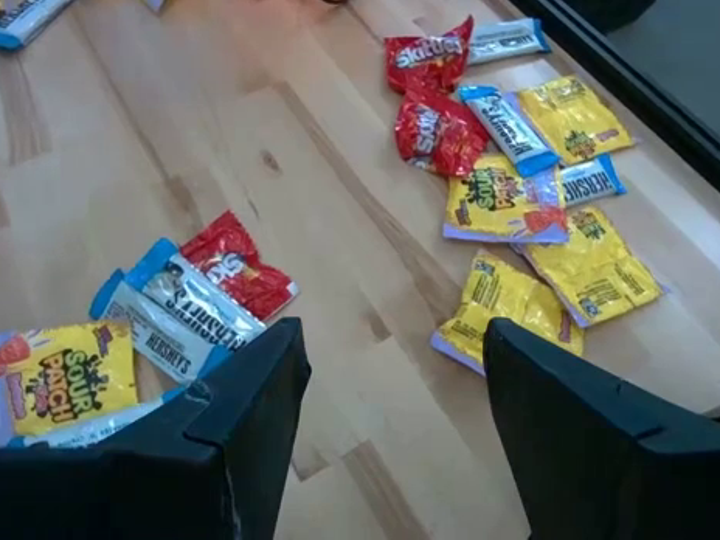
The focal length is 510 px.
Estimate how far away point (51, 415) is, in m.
0.27
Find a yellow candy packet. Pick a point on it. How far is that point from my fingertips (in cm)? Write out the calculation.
Where the fingertips would meet: pixel (405, 343), depth ≈ 10.9 cm
Yellow candy packet: pixel (56, 371), depth ≈ 27.8 cm
Ahead = object depth - fingertip depth = 27.8 - 10.9 = 16.9 cm
Right of the fingertips ≈ -17.7 cm
Down from the fingertips ≈ 4.5 cm
Total distance = √(ahead² + right² + down²) = √(16.9² + (-17.7)² + 4.5²) = 24.9 cm
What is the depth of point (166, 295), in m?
0.29
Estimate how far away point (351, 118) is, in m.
0.39
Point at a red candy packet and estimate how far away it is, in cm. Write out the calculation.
Pixel: (425, 59)
Opposite edges: (387, 54), (467, 54)
Span in pixels = 467 - 387 = 80 px
Actual span ≈ 6.5 cm
Distance = focal length × actual span / span in pixels = 510 × 6.5 / 80 = 41.4 cm
